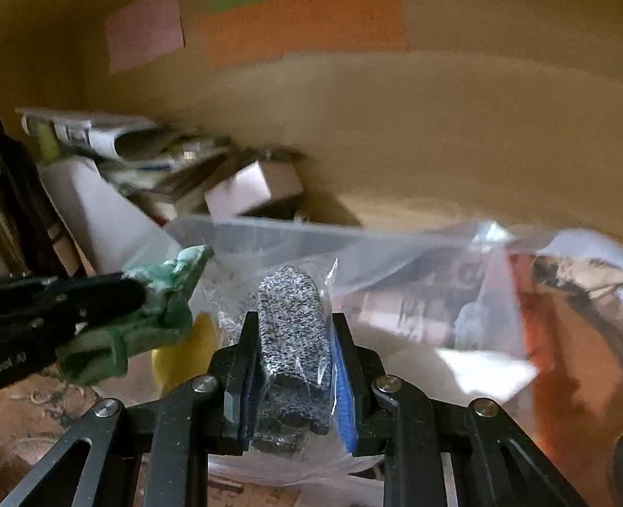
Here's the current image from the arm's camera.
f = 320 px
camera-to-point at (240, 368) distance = 0.084m.
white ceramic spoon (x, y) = Not visible.
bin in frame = Y.
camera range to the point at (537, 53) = 0.174m.
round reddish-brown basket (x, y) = Not in this picture.
